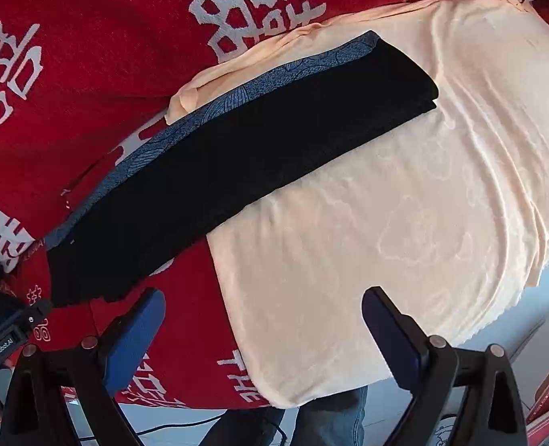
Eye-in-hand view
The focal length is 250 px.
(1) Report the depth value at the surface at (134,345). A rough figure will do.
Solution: Maybe 8 centimeters.
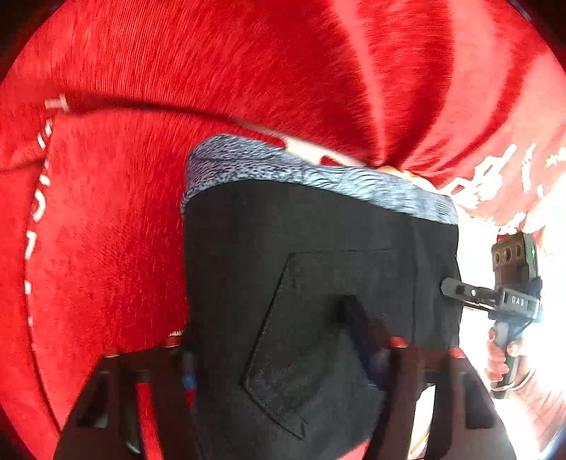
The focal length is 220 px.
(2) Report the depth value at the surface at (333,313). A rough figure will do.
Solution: Maybe 13 centimeters.
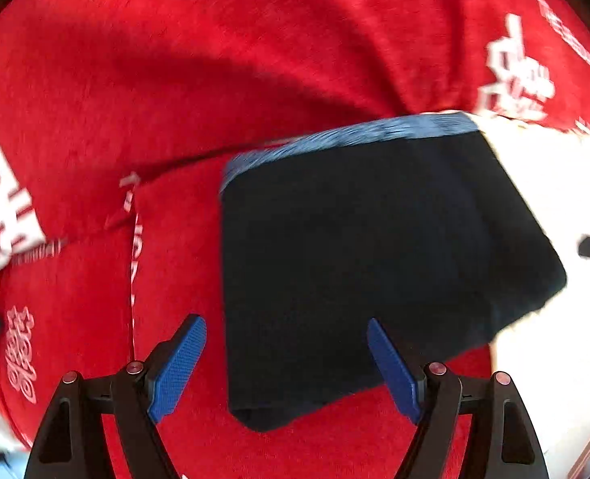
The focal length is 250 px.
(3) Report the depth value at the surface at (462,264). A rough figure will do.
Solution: Maybe 16 centimeters.
